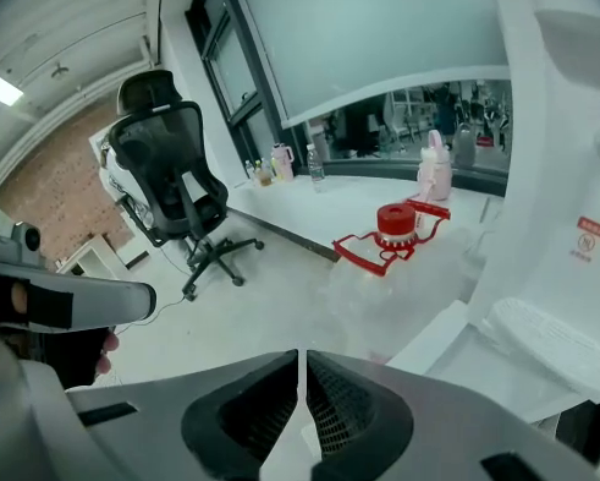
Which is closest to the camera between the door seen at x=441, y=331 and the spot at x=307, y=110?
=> the door seen at x=441, y=331
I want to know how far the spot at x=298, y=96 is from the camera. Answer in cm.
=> approx. 103 cm
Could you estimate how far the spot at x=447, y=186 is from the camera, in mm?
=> approx. 458 mm
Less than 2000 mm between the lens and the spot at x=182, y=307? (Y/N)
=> Y
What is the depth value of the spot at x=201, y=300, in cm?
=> approx. 111 cm
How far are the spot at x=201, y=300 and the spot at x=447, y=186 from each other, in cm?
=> approx. 140 cm
